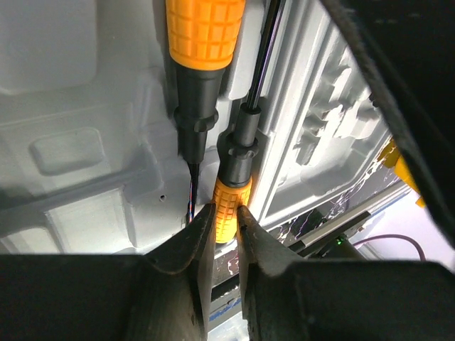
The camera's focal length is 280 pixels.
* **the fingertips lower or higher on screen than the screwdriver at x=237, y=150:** Lower.
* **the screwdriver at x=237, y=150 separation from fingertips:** 0.042 m.
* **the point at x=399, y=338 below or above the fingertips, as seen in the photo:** Below.
